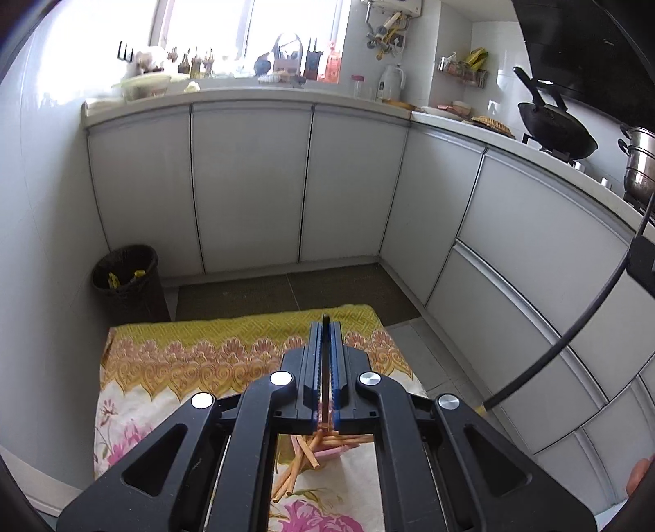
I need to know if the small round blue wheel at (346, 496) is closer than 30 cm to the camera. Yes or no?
not in this picture
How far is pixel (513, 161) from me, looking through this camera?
50.5 cm
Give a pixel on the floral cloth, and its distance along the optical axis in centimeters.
(196, 356), 40.3 cm
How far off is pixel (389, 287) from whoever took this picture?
118.0 cm
